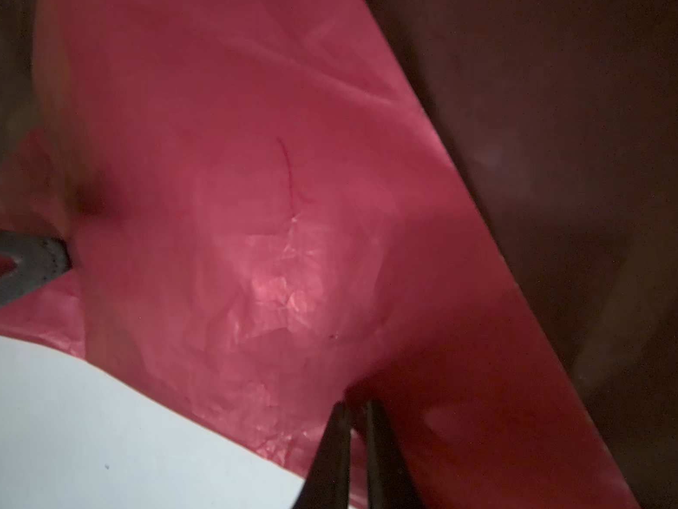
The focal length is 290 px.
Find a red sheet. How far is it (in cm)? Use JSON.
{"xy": [289, 272], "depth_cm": 9.2}
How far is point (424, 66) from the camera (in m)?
0.08
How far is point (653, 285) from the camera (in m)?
0.07
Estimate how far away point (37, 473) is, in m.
0.17
